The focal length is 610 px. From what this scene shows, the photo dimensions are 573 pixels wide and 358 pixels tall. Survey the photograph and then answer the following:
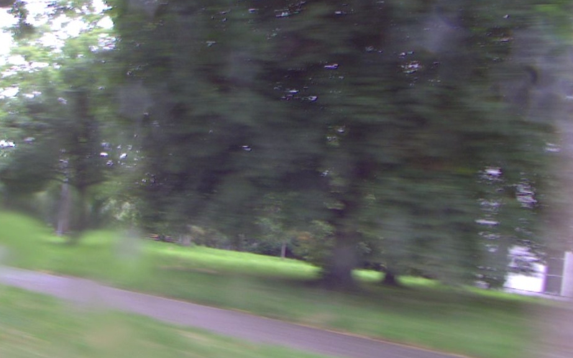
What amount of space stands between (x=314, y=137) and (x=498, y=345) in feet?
17.0

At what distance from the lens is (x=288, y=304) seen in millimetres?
10803

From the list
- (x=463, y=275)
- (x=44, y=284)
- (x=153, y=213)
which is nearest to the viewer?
(x=44, y=284)

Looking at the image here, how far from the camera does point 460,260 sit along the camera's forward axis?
479 inches

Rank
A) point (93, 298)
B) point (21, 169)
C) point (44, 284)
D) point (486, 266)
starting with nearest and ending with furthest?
1. point (93, 298)
2. point (44, 284)
3. point (486, 266)
4. point (21, 169)

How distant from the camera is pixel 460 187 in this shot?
1230 centimetres

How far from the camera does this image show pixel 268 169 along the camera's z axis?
1244 centimetres

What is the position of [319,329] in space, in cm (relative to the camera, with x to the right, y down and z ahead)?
(50, 222, 936)

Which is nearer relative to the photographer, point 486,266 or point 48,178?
point 486,266

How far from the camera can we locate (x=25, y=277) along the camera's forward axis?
1088 cm

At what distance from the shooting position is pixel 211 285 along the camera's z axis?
12.4 m

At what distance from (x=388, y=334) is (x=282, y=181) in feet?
17.3

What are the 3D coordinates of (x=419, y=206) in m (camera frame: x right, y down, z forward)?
(2.49, 0.54, 12.27)

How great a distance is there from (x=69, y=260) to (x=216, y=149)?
5065 mm

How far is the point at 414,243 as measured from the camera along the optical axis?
1170 cm

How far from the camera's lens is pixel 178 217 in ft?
48.3

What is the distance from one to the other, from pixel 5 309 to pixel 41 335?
4.69ft

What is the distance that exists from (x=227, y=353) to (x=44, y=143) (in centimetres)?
1572

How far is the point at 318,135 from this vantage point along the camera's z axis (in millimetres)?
12536

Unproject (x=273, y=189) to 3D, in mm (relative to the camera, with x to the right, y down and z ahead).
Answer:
(-310, 210, 12983)

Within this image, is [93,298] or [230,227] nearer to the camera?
[93,298]

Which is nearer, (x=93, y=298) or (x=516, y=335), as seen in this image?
(x=93, y=298)

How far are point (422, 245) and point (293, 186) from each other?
3.22 meters
